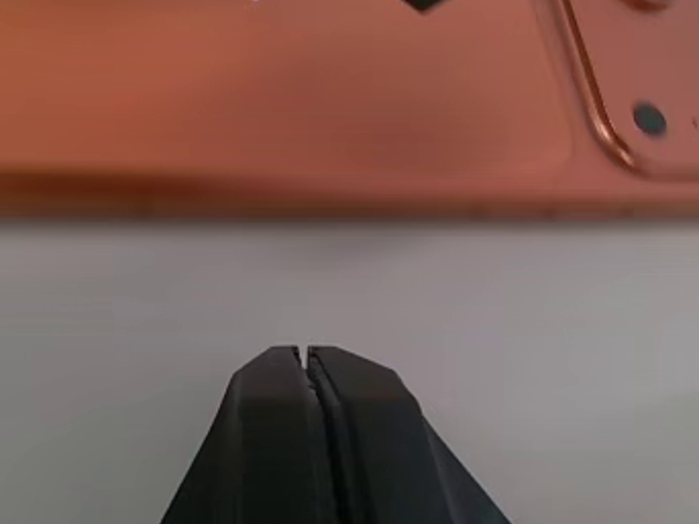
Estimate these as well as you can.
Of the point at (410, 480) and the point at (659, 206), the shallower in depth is the point at (410, 480).
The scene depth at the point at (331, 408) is 3 inches.
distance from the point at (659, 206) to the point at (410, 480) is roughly 5 inches
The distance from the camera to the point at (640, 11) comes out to 8 inches.
